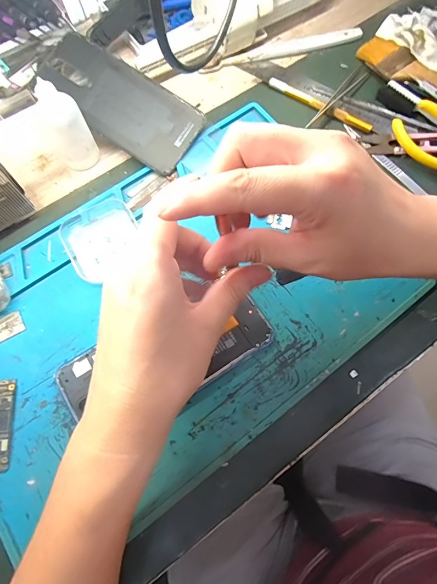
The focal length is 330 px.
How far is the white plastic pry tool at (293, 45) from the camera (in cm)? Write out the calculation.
Opposite edges: (225, 60), (362, 36)
Actual span parallel to the image plane ≈ 15.4 cm
Span in the image = sqrt((362 - 225)^2 + (60 - 36)^2) = 139 px
Distance from the camera = focal length * actual span / span in the image = 330 * 15.4 / 139 = 36.6 cm
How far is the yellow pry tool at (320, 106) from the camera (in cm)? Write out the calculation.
Opposite edges: (269, 80), (372, 131)
Actual span parallel to the image plane ≈ 11.9 cm
Span in the image = sqrt((372 - 269)^2 + (131 - 80)^2) = 115 px
Distance from the camera = focal length * actual span / span in the image = 330 * 11.9 / 115 = 34.1 cm
